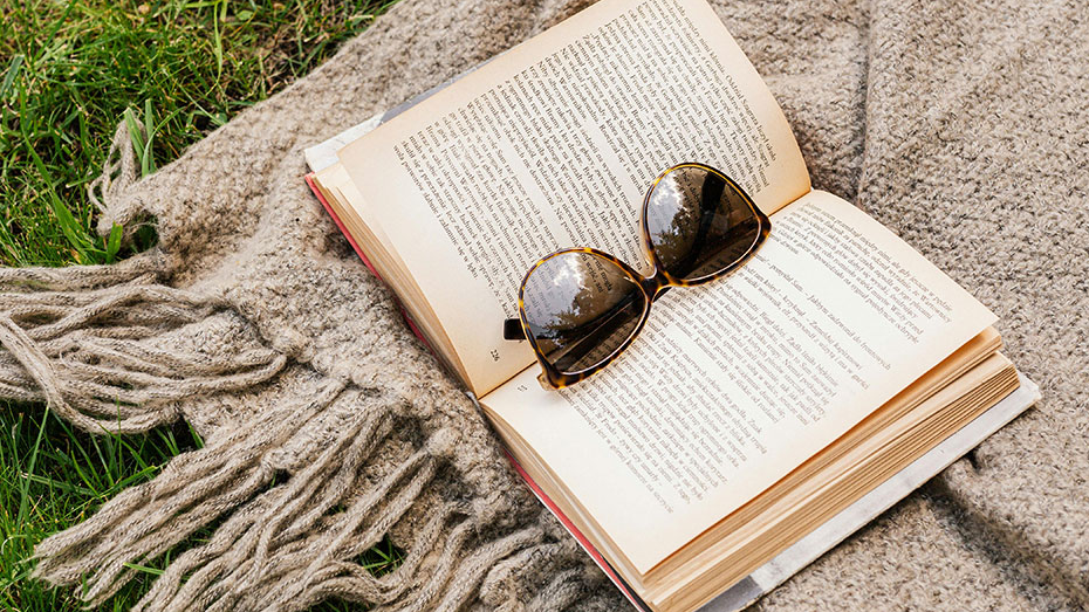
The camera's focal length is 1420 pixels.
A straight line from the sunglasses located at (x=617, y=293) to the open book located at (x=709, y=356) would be 5 centimetres long.
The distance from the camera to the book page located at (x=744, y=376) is 63 centimetres.
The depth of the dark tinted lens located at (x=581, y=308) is 64 centimetres.
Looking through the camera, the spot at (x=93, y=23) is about 80 centimetres away.
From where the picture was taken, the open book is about 64 centimetres away.
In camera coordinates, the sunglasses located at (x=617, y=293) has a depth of 65 centimetres.
